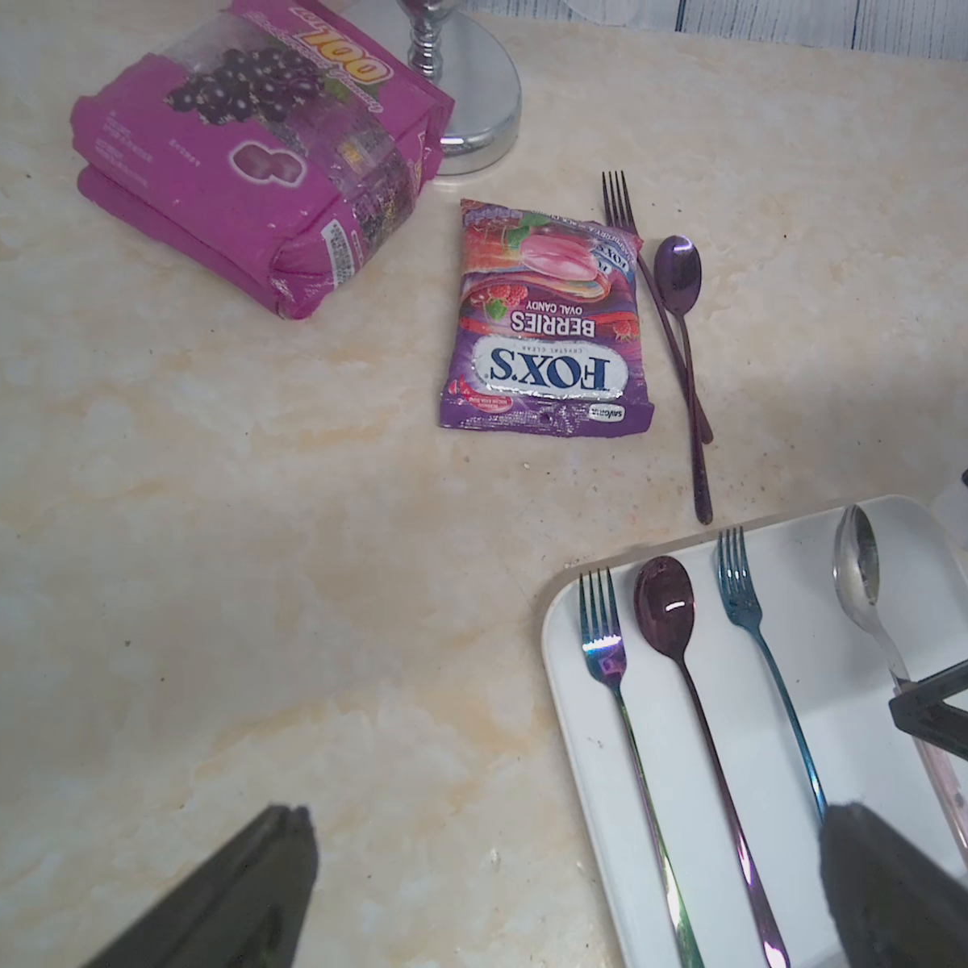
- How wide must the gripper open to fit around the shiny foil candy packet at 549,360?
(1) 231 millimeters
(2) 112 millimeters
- (2) 112 millimeters
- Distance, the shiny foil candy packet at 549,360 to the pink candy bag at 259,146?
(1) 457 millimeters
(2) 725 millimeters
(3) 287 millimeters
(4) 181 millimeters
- (4) 181 millimeters
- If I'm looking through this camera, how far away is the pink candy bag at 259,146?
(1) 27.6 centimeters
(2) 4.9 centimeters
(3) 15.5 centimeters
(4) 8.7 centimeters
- (1) 27.6 centimeters
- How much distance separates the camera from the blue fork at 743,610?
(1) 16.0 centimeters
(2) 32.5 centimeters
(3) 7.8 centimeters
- (2) 32.5 centimeters
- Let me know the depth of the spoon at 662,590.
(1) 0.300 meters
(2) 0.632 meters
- (1) 0.300 meters
